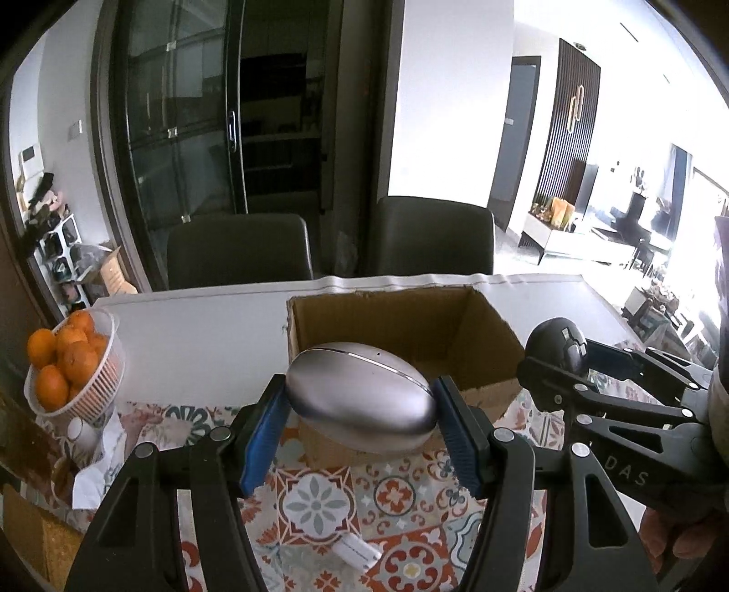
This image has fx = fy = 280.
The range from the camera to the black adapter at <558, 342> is 134 millimetres.
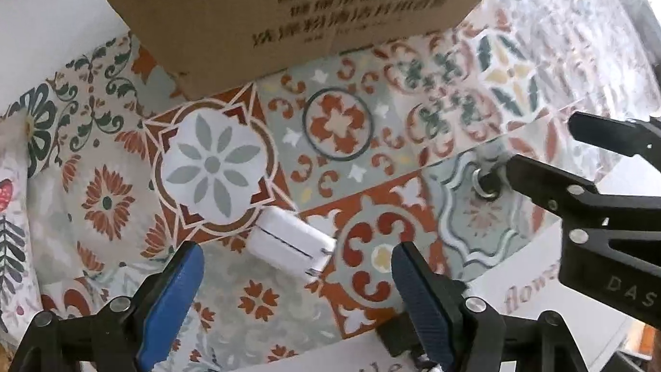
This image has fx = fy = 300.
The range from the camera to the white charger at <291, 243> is 154 millimetres.
